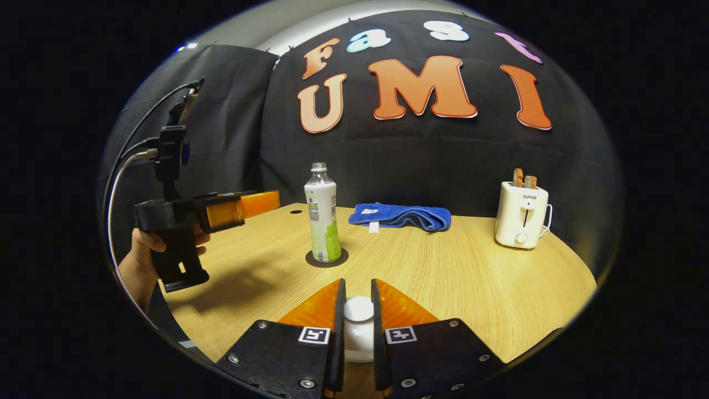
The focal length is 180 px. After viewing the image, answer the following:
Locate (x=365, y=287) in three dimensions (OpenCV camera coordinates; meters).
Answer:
(0.014, 0.143, 0.239)

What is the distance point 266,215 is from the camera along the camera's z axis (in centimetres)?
69.3

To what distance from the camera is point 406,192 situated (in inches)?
22.11

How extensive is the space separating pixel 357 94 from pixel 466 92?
15.15 inches

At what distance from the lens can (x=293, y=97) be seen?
680 mm

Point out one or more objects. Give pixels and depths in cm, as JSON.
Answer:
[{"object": "teacup lid", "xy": [358, 309], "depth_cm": 10.1}]

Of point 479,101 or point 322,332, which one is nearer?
point 322,332

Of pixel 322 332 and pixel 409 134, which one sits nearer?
pixel 322 332

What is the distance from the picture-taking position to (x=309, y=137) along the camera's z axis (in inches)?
27.14

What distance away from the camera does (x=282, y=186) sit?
33.56 inches

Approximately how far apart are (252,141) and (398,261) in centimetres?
100.6

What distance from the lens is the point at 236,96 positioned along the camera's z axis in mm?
651

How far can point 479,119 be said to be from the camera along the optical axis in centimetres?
34.5

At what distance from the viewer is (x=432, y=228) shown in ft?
1.352

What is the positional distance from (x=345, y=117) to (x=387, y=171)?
283 mm

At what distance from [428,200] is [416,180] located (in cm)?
8.2

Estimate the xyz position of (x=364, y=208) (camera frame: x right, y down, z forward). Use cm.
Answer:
(2.9, 1.7, 60.7)

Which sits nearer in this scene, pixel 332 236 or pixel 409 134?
pixel 332 236
